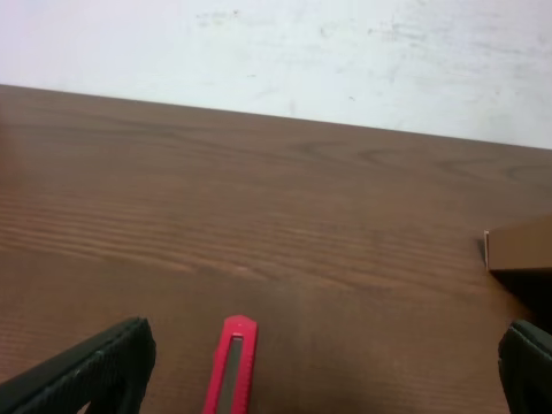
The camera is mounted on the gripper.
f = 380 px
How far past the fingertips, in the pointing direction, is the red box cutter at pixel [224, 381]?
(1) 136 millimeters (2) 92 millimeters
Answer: 2
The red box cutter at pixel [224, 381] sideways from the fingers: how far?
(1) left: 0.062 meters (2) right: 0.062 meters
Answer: 1
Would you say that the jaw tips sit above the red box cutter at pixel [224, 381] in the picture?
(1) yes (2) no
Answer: 1
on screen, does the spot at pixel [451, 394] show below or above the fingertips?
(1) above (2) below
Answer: 2
